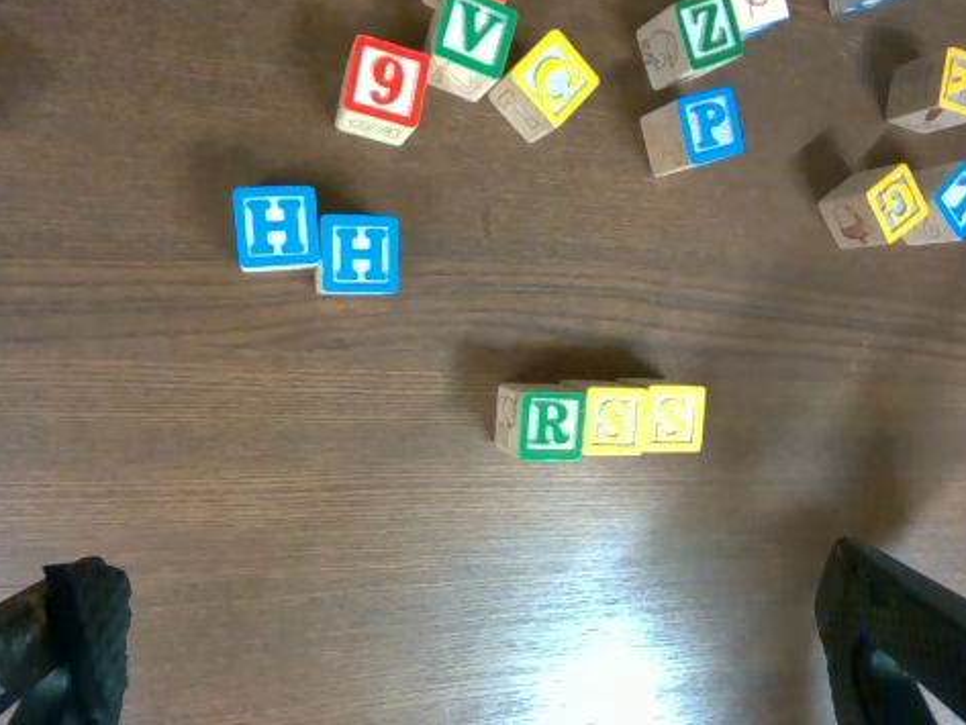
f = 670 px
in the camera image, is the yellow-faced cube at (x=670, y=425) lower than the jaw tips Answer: no
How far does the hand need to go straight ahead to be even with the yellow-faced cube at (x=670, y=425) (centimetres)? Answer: approx. 19.1cm
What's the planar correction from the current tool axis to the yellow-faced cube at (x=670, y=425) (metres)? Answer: right: 0.101m, down: 0.090m
